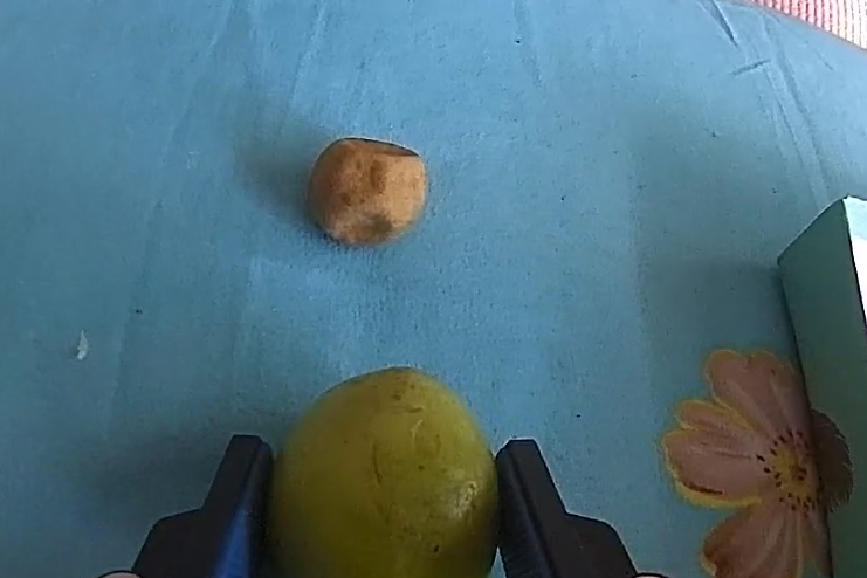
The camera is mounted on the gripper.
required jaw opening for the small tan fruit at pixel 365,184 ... 2.5 cm
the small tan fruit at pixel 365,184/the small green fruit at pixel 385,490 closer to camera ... The small green fruit
